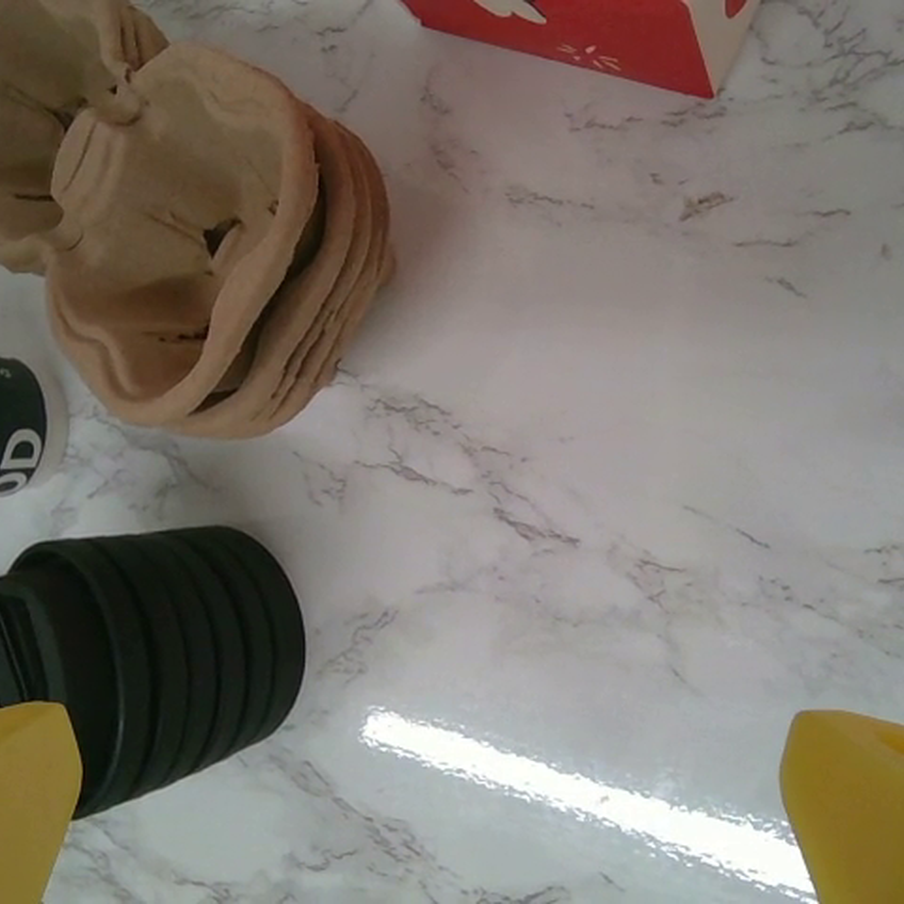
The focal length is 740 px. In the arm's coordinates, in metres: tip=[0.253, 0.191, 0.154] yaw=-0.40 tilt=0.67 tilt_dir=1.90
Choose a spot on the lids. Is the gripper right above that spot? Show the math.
Lids: at (142, 661)
Going straight down, the gripper lands at: (659, 603)
Offset right in the image: about -0.139 m
Offset up in the image: about -0.018 m
Image right, in the arm's axes = (cos(yaw), sin(yaw)) = (cos(-0.40), sin(-0.40)) = (0.921, -0.389)
Image up, in the arm's axes = (-sin(yaw), cos(yaw)) = (0.389, 0.921)
Move = offset right * image right + offset up * image up = -0.139 * (0.921, -0.389) + (-0.018) * (0.389, 0.921) = (-0.135, 0.037) m
Goal = tip + move = (0.253, 0.191) + (-0.135, 0.037) = (0.118, 0.228) m
Distance to move = sqrt((-0.135)^2 + 0.037^2) = 0.140 m
Lined up (within 0.02 m)? 0.140 >= 0.02, so no
